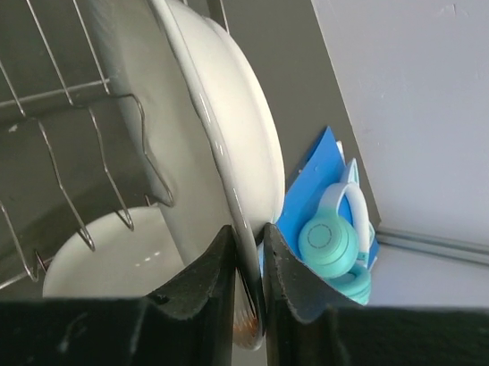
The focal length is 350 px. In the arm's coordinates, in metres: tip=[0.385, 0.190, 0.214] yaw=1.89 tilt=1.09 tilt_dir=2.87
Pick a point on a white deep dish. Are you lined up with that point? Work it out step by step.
White deep dish: pixel (130, 263)
Where the gripper would land if lowered vertically: (73, 200)
Gap right in the picture: about 0.029 m
Gap up in the picture: about -0.050 m
Picture right, in the arm's axes = (cos(yaw), sin(yaw)) = (cos(1.89), sin(1.89)) = (-0.314, 0.949)
Picture up, in the arm's axes = (-sin(yaw), cos(yaw)) = (-0.949, -0.314)
Move = gap right * picture right + gap up * picture up = 0.029 * (-0.314, 0.949) + (-0.050) * (-0.949, -0.314) = (0.038, 0.043) m
Goal = tip + move = (0.385, 0.190) + (0.038, 0.043) = (0.423, 0.233) m
Length of the move = sqrt(0.038^2 + 0.043^2) = 0.057 m
Lined up (within 0.02 m)? 0.057 >= 0.02, so no
